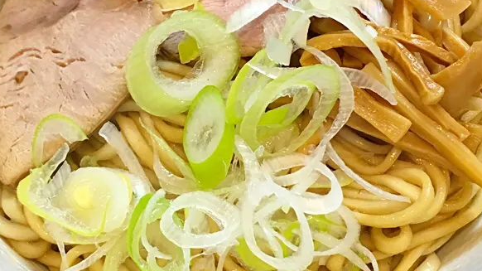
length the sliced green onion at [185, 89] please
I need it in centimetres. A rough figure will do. About 3 centimetres.
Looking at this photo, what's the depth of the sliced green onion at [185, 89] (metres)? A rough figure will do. About 0.30 metres.
